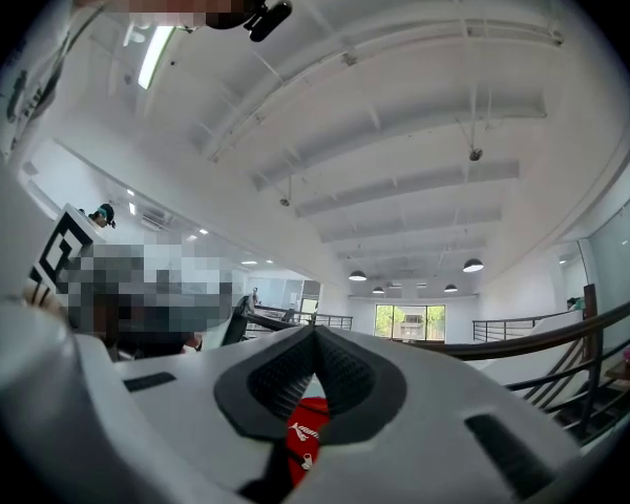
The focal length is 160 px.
- What's the depth of the point at (344, 129) in this frame, in metres? Number only.
= 2.07
- What's the depth of the point at (436, 259) in this frame, in metres? Number only.
= 4.90
- What's the depth of the point at (242, 153) in this frame, in metres? Number only.
= 2.66
- What's the depth of the point at (393, 336) in this frame, in metres? Number only.
= 6.39
- What's the depth of the point at (375, 138) in this frame, in metres? Number only.
= 2.00
- What's the depth of the point at (310, 302) in this frame, in metres? Number only.
= 6.16
